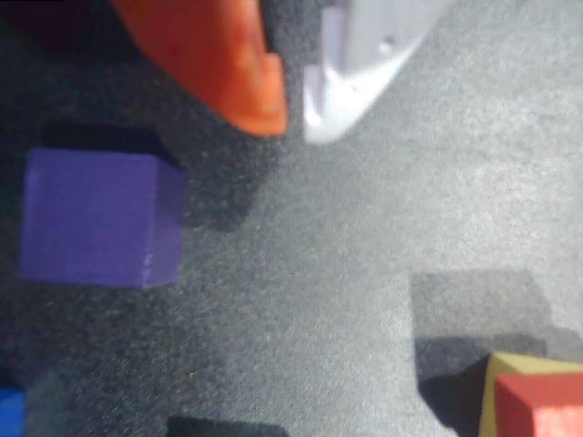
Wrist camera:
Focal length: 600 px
what is distance of the point at column 268, row 205 to the camera
Report lengths in mm. 160
The point at column 320, row 238 — depth in mm? 159
Depth of the point at column 141, row 272 from the viewer in mm? 129
Is it more than 300 millimeters from the camera to the point at column 280, row 197? True or false? False.
